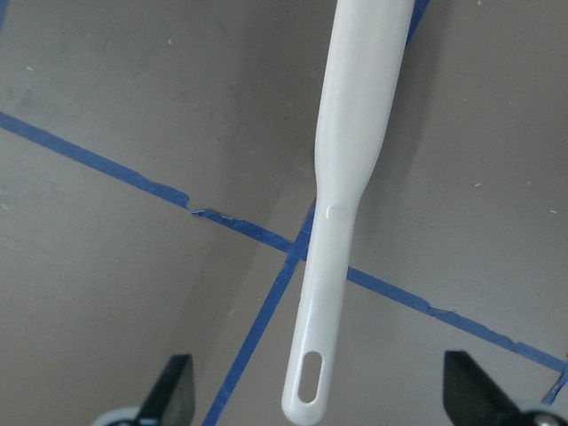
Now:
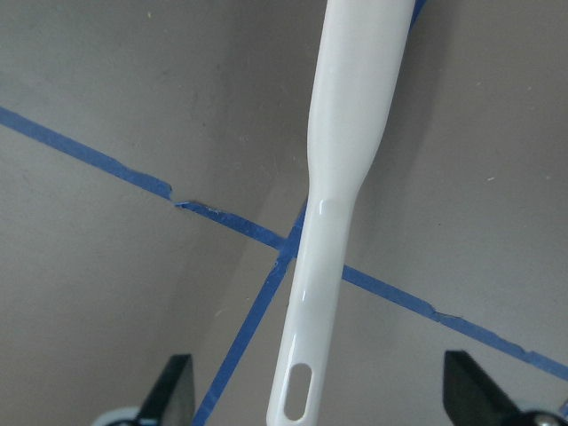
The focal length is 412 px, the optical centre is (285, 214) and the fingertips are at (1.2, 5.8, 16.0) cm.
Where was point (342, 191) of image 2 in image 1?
[346, 197]
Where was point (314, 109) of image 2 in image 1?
[321, 120]
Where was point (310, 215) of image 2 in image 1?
[318, 219]
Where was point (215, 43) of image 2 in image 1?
[228, 66]
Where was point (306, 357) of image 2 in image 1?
[316, 346]
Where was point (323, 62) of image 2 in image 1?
[330, 76]
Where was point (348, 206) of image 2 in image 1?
[352, 211]
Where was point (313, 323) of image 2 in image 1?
[320, 318]
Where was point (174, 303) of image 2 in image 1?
[190, 304]
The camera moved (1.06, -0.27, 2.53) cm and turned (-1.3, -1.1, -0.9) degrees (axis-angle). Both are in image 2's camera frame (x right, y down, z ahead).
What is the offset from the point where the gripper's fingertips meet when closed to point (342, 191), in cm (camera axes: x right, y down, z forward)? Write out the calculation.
Same point in image 1: (346, 197)
Lens distortion: small
Corrected for the turn = (346, 197) rotated by (1.3, 1.1, 0.9) degrees = (355, 189)
Shift in x = 355 - 342 = 13 px
Pixels from centre = 355 - 285 = 70 px
Depth = (focal length * move right - pixels from centre * move ahead) / shift = (412 * 1.06 - 70 * 2.53) / 13 = (436.72 - 177.1) / 13 = 259.62 / 13 = 20.0 cm
Right of the camera = (x - centre x) * depth / focal length = (342 - 285) * 20.0 / 412 = 2.8 cm
Down from the camera = (y - centre y) * depth / focal length = (191 - 214) * 20.0 / 412 = -1.1 cm
Offset = (right, down, depth) - fingertips = (2.8, -1.1, 20.0) - (1.2, 5.8, 16.0) = (1.6, -6.9, 4.0) cm
Is that point where the fingertips would close? no
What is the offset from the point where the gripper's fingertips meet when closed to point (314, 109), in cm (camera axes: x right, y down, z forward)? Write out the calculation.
Same point in image 1: (321, 120)
Lens distortion: small
Corrected for the turn = (321, 120) rotated by (1.3, 1.1, 0.9) degrees = (331, 111)
Shift in x = 331 - 314 = 17 px
Pixels from centre = 331 - 285 = 46 px
Depth = (focal length * move right - pixels from centre * move ahead) / shift = (412 * 1.06 - 46 * 2.53) / 17 = (436.72 - 116.38) / 17 = 320.34 / 17 = 18.8 cm
Right of the camera = (x - centre x) * depth / focal length = (314 - 285) * 18.8 / 412 = 1.3 cm
Down from the camera = (y - centre y) * depth / focal length = (109 - 214) * 18.8 / 412 = -4.8 cm
Offset = (right, down, depth) - fingertips = (1.3, -4.8, 18.8) - (1.2, 5.8, 16.0) = (0.1, -10.6, 2.8) cm
Is that point where the fingertips would close? no
